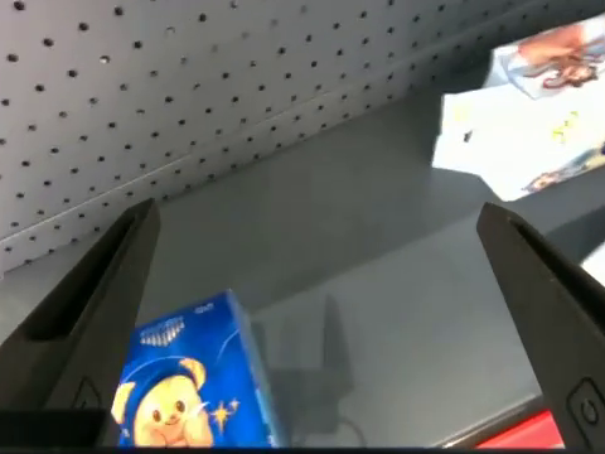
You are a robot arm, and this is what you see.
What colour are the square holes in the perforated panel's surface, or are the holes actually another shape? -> Round
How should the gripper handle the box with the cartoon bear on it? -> Grip its sides gently, without crushing it
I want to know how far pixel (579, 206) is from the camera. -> 33.7 cm
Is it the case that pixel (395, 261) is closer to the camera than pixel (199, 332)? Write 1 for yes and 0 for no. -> 0
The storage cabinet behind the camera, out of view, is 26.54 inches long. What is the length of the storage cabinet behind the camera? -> 26.54 inches
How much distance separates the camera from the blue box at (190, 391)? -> 24.6 cm
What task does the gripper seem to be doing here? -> Picking or placing packaged items on a shelf
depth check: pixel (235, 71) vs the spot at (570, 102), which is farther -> pixel (235, 71)
